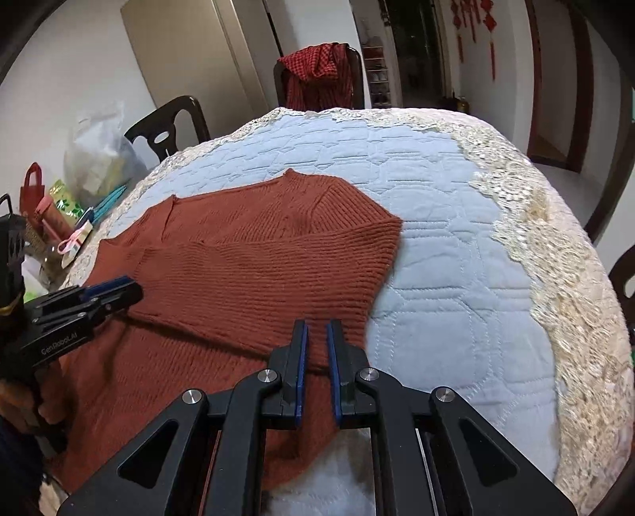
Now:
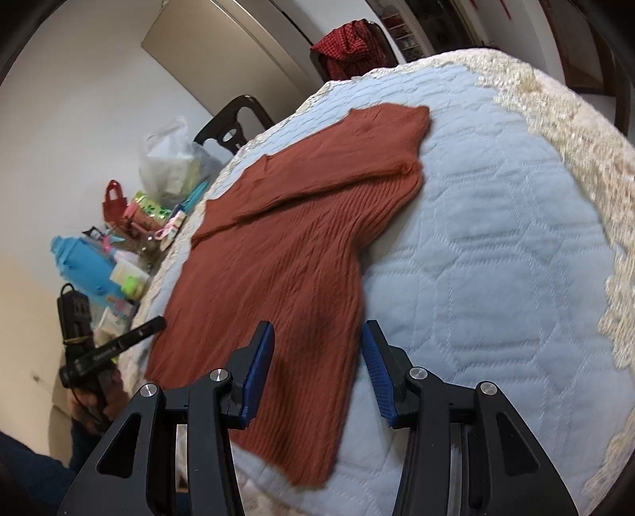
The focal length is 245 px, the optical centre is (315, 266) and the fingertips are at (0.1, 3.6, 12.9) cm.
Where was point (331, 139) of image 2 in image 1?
[252, 215]
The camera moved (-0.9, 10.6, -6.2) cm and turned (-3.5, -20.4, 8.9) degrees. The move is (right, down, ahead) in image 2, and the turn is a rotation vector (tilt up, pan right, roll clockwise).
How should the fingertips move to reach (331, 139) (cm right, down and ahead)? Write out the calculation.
Same point in image 1: (252, 215)
Lens distortion: too large to triangulate
Depth by eye: about 28.6 cm
Right of the camera: about 2.2 cm
Down from the camera: about -16.5 cm
From the fingertips = (right, down, depth) - fingertips = (2.2, -16.5, 28.6) - (0.1, 3.6, 12.9) = (2.1, -20.1, 15.7) cm
Between the fingers? no
